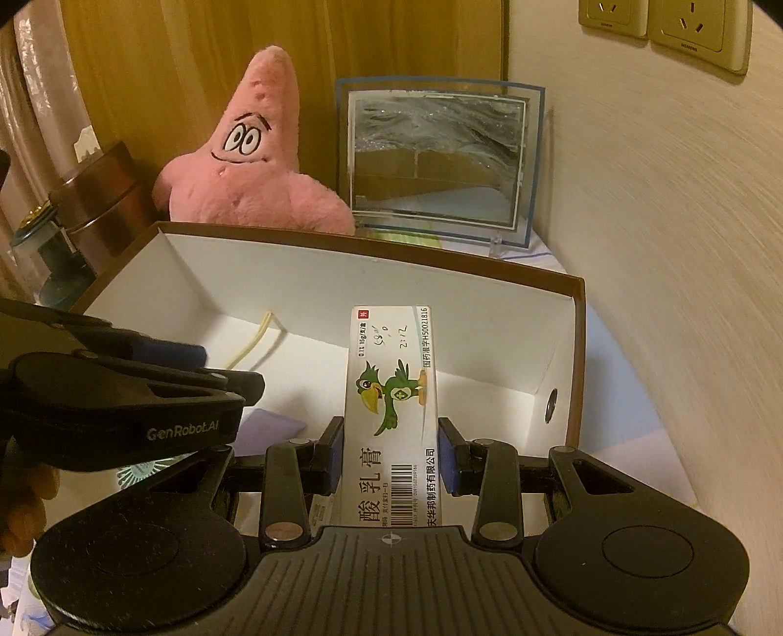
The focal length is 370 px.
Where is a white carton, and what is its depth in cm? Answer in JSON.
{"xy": [390, 487], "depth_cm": 12.0}
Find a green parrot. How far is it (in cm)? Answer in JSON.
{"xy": [398, 387], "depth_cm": 13.9}
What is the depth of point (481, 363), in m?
0.256
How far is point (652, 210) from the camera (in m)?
0.211
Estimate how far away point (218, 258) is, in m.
0.275
